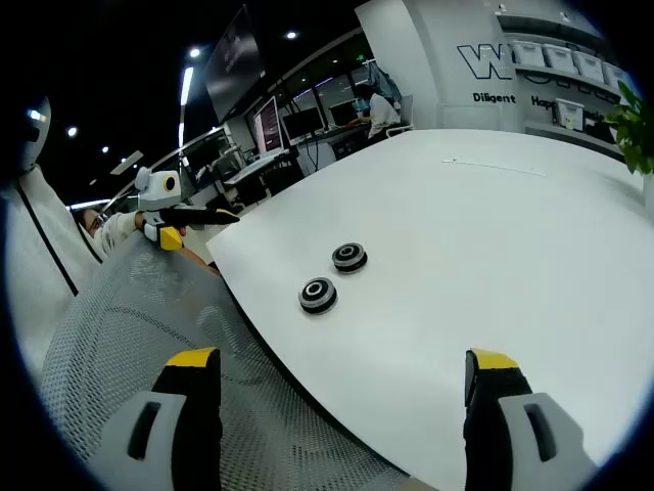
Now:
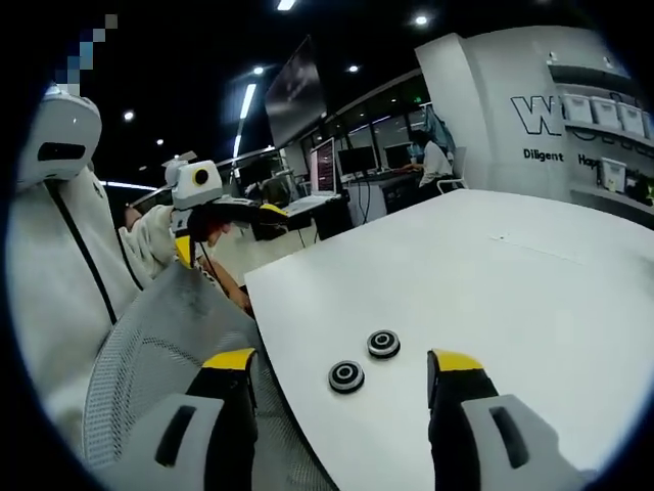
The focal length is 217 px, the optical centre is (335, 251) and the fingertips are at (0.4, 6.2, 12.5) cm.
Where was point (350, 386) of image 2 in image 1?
[322, 302]
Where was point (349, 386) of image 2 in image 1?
[321, 301]
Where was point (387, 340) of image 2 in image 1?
[352, 250]
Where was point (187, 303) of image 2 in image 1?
[148, 270]
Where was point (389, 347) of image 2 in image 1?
[355, 256]
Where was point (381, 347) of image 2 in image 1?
[347, 258]
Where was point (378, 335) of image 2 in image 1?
[342, 248]
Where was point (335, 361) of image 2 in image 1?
[303, 282]
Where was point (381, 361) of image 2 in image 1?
[350, 274]
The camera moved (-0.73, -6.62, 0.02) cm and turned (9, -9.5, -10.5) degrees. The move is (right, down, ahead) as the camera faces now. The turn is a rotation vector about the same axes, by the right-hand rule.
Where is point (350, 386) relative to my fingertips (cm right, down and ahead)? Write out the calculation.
Match in image 1: (322, 302)
Lens distortion: too large to triangulate
Estimated depth ≈ 21.0 cm
Right of the camera ≈ 1.7 cm
Down from the camera ≈ 15.2 cm
Offset = (right, down, depth) − fingertips = (1.7, 15.2, 21.0) − (0.4, 6.2, 12.5) = (1.3, 9.0, 8.5) cm
Would the fingertips close on that exact spot? no
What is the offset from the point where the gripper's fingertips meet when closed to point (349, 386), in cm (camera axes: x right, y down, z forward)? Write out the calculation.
Match in image 1: (321, 301)
Lens distortion: too large to triangulate
Estimated depth ≈ 21.0 cm
Right of the camera ≈ 1.6 cm
Down from the camera ≈ 15.1 cm
Offset = (right, down, depth) − fingertips = (1.6, 15.1, 21.0) − (0.4, 6.2, 12.5) = (1.2, 8.9, 8.5) cm
Would the fingertips close on that exact spot? no
